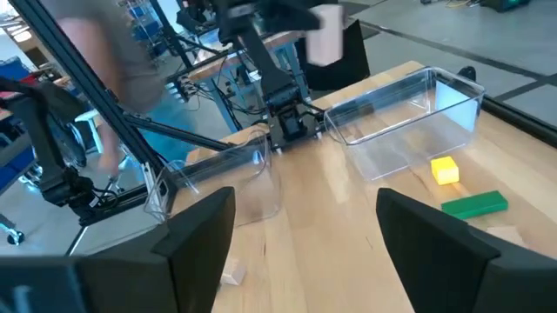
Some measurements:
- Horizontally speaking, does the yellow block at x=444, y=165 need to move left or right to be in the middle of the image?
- left
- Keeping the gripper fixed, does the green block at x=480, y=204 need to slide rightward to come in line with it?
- no
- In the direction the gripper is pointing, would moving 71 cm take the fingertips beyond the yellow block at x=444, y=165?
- yes
